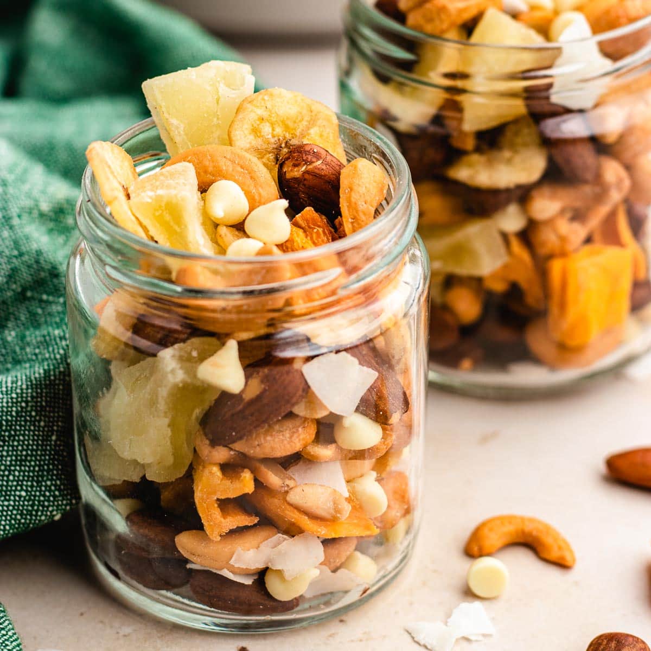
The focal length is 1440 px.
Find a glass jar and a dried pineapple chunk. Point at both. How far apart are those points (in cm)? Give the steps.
Glass jar: pixel (258, 433), depth ≈ 29.5 cm
Dried pineapple chunk: pixel (158, 407), depth ≈ 29.9 cm
Offset across the image ≈ 2.2 cm
Depth offset = 29.9 − 29.5 = 0.4 cm
Distance = √(offset across the image² + depth offset²) = √(2.2² + 0.4²) = 2.2 cm
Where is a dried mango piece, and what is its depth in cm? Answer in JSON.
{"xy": [306, 523], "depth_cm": 30.4}
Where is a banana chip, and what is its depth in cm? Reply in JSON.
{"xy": [283, 126], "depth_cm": 32.4}
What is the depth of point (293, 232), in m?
0.305
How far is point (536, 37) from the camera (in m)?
0.367
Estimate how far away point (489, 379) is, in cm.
40.2
